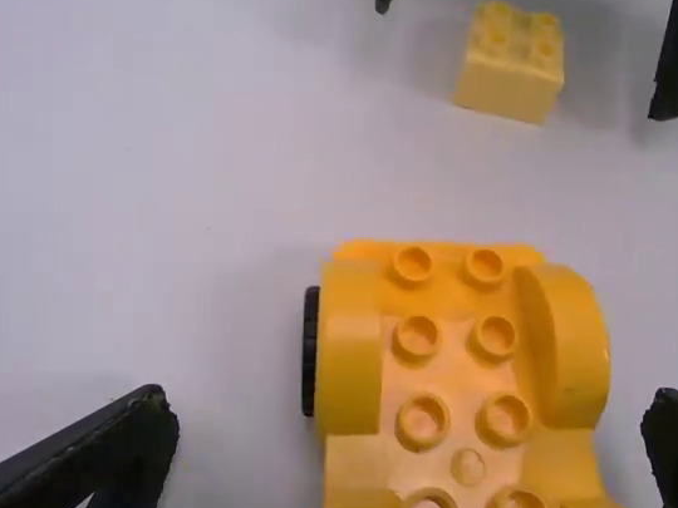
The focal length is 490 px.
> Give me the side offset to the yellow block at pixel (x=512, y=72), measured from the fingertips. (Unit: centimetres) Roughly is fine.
Right 3 cm.
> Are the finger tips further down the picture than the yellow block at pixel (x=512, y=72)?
Yes.
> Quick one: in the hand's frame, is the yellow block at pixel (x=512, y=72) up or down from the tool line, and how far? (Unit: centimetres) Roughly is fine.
Up 5 cm.
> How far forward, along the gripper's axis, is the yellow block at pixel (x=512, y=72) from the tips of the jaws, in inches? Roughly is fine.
4 in.
